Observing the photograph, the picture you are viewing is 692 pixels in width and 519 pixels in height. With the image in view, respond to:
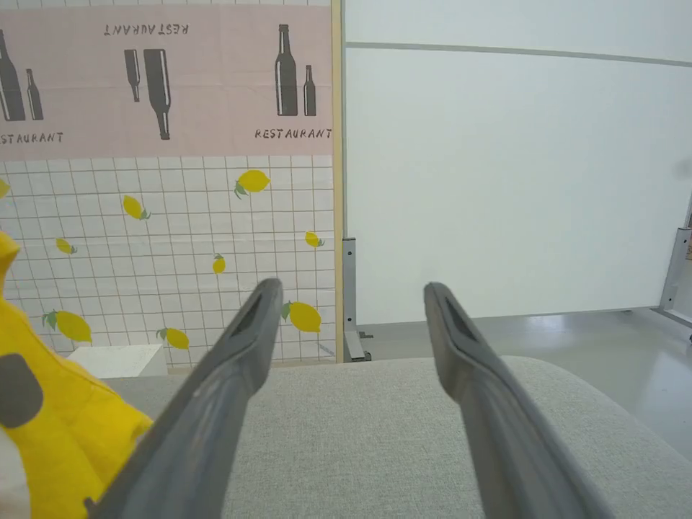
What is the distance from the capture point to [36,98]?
72.1 centimetres

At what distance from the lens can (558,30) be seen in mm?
954

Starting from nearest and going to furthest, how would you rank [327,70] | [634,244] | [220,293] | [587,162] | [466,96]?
1. [327,70]
2. [220,293]
3. [466,96]
4. [587,162]
5. [634,244]

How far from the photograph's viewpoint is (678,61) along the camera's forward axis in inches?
39.55

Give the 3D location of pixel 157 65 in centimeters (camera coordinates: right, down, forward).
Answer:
(-39.7, -40.9, 72.9)

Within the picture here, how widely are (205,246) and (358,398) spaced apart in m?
0.611

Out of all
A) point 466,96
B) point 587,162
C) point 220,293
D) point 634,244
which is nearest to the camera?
point 220,293

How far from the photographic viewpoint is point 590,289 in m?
1.200

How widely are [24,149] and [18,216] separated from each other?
156 mm

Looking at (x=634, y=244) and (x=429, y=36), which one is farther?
(x=634, y=244)

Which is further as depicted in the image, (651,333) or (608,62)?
(651,333)

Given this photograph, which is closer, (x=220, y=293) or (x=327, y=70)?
(x=327, y=70)

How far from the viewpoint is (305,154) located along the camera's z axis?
80.9 centimetres

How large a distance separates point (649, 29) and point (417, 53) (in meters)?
0.679

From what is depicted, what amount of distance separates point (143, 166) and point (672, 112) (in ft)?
4.853

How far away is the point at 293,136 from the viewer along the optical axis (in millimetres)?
796

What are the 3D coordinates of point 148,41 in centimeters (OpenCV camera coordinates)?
(-41.0, -45.3, 71.4)

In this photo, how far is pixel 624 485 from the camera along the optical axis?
28.0 centimetres

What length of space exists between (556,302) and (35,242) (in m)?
1.507

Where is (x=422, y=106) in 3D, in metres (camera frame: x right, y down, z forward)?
(0.210, -0.422, 0.979)

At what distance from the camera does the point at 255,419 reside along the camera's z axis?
1.143 feet

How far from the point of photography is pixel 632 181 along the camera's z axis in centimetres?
109.9

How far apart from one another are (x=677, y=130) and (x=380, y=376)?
50.49 inches
